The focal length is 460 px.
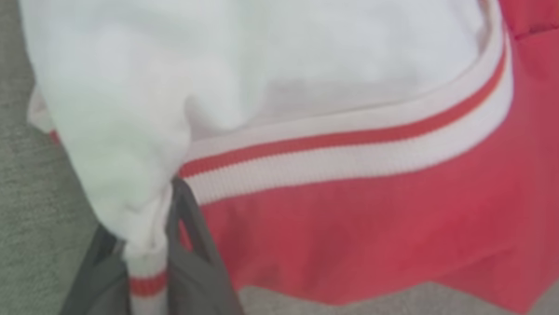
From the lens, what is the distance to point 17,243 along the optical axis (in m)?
0.10

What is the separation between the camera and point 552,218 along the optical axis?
0.606 ft

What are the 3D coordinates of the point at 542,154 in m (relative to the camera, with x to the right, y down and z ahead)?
(0.087, -0.001, 0.176)

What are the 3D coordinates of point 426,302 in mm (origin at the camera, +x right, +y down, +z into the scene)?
(48, 49, 169)

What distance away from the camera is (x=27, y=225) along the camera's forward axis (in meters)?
0.10

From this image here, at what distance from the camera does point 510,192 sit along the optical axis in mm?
158

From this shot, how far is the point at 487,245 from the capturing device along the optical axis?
15.7 cm

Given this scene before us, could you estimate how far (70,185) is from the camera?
0.11 m

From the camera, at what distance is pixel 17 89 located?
0.10 m

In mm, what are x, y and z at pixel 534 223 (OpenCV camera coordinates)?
(83, 22, 172)

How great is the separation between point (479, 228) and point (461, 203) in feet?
0.05

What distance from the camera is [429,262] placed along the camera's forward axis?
146mm

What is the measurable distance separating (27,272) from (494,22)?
0.14 m

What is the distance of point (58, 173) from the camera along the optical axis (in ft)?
0.35
